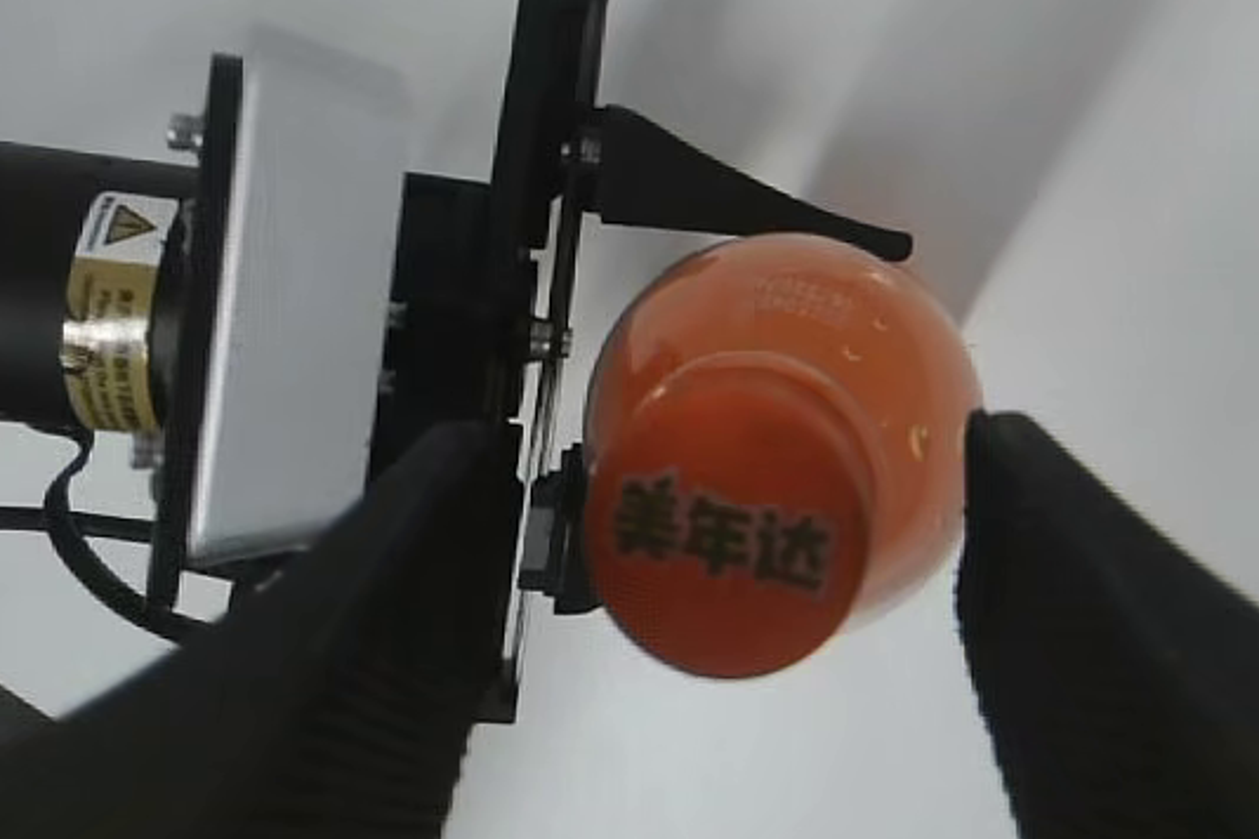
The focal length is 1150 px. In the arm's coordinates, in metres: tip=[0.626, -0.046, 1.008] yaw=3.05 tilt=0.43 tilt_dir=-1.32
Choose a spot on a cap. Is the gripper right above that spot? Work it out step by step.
Cap: at (732, 543)
Where the gripper would land: (729, 510)
Gap right in the picture ≈ 0.000 m
Gap up in the picture ≈ -0.002 m
Picture right, in the arm's axes = (cos(yaw), sin(yaw)) = (cos(3.05), sin(3.05)) = (-0.996, 0.091)
Picture up, in the arm's axes = (-sin(yaw), cos(yaw)) = (-0.091, -0.996)
Move = gap right × picture right + gap up × picture up = 0.000 × (-0.996, 0.091) + (-0.002) × (-0.091, -0.996) = (0.000, 0.002) m
Goal = tip + move = (0.626, -0.046) + (0.000, 0.002) = (0.626, -0.044) m
Distance to move = √(0.000² + 0.002²) = 0.002 m
Lined up (within 0.02 m)? 0.002 < 0.02, so yes
